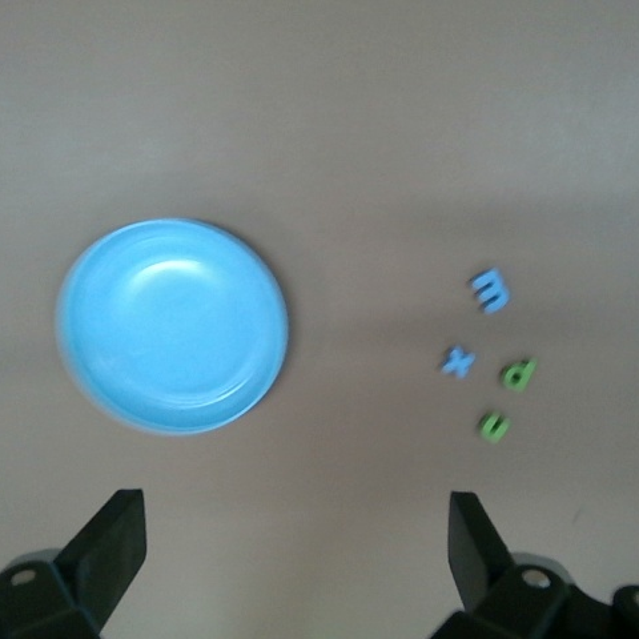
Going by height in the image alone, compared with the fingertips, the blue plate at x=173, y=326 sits higher.
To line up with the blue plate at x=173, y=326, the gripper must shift left.
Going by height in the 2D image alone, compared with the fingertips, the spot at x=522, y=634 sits lower.
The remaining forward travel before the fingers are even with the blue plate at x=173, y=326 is 12.7 in.
